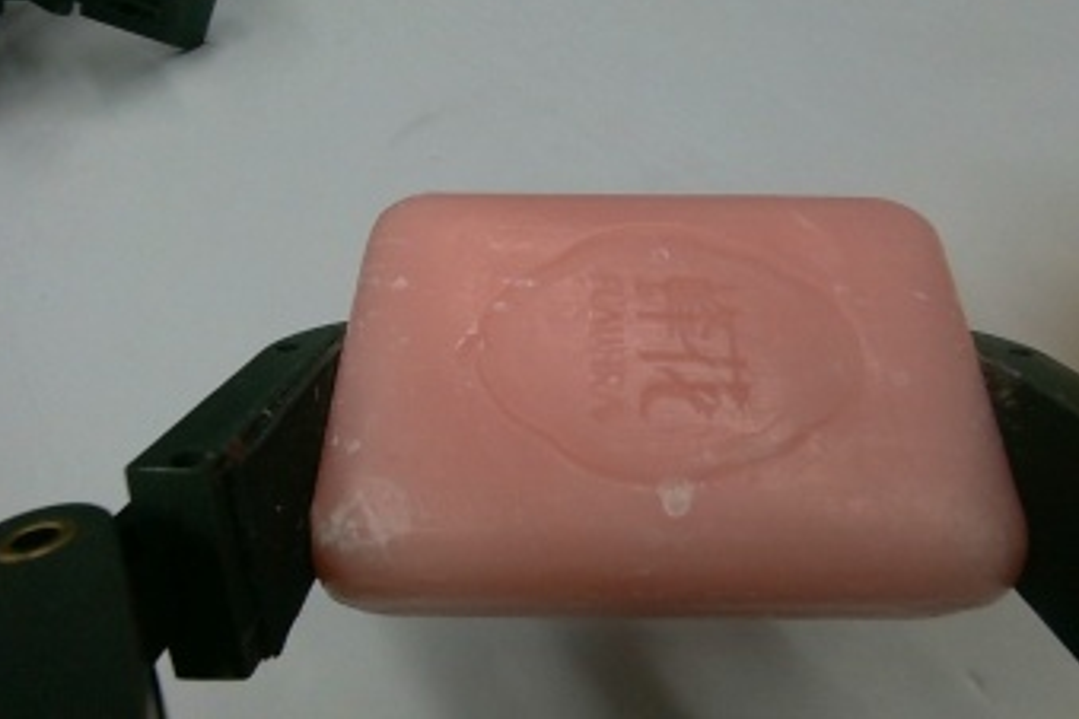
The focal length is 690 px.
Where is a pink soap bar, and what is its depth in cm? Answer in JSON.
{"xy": [663, 424], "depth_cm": 7.3}
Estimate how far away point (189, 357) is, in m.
0.183
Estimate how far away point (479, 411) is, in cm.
7.4
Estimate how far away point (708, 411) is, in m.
0.074
